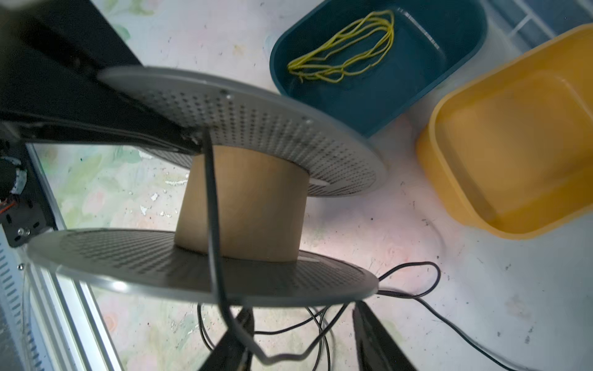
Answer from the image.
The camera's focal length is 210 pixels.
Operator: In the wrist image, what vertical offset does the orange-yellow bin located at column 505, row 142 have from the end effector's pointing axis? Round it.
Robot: 2 cm up
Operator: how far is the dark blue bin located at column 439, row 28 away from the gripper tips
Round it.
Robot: 38 cm
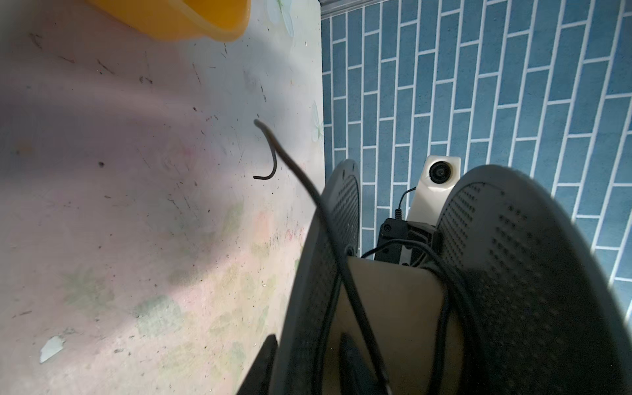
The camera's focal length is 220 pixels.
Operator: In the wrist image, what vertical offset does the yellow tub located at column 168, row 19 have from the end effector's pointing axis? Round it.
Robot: 13 cm up
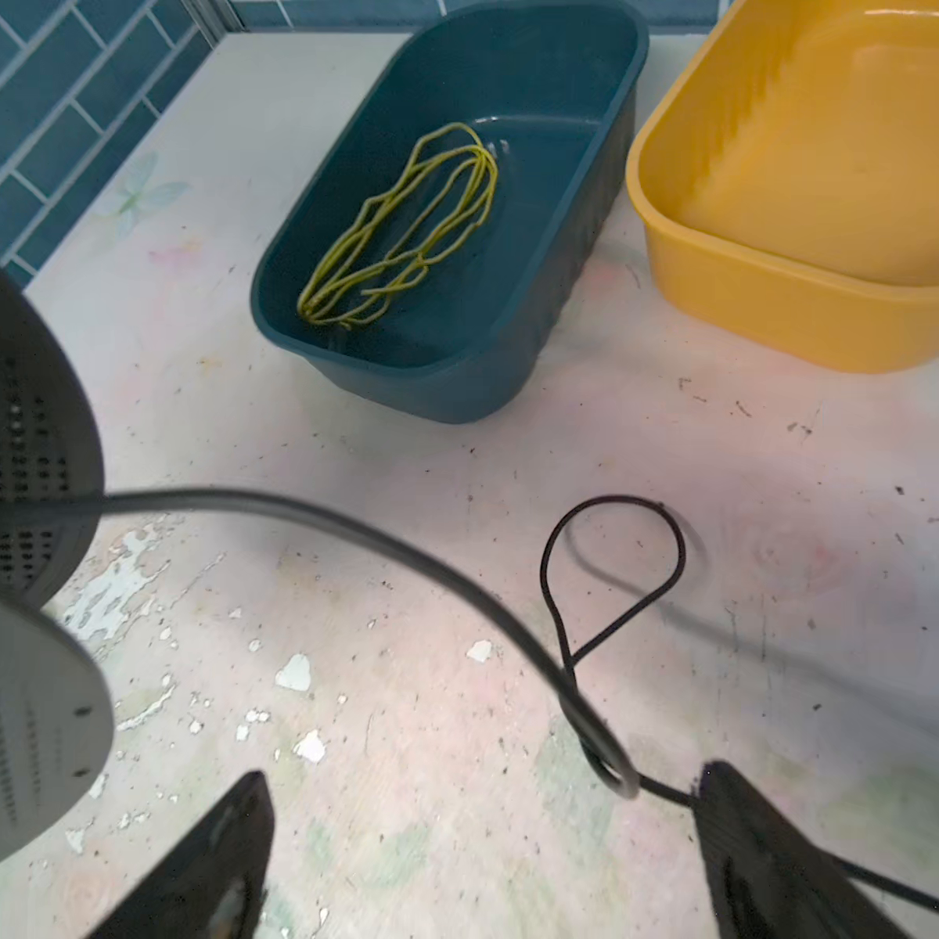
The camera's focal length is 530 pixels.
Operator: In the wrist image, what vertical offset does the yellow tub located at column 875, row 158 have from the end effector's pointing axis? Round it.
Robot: 11 cm up
